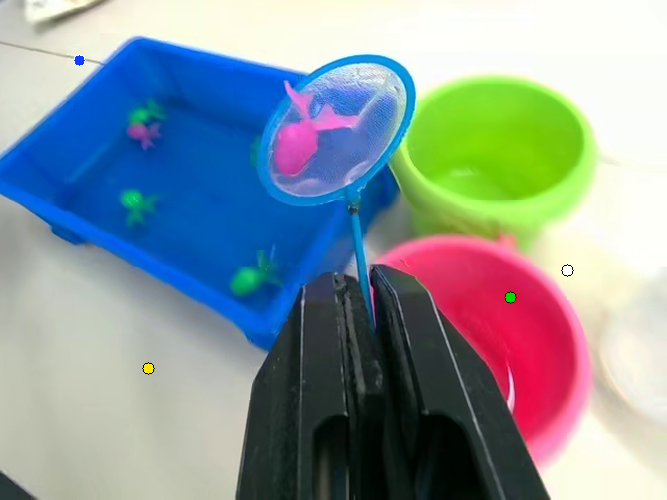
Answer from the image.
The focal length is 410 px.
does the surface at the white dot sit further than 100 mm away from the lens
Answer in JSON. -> {"value": true}
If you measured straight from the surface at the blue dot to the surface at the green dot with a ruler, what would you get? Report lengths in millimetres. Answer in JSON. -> {"value_mm": 573}
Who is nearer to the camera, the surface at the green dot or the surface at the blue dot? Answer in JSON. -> {"value": "surface at the green dot"}
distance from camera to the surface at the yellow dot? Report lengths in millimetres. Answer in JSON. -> {"value_mm": 296}
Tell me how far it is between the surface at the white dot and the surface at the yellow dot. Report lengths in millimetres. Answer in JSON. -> {"value_mm": 300}
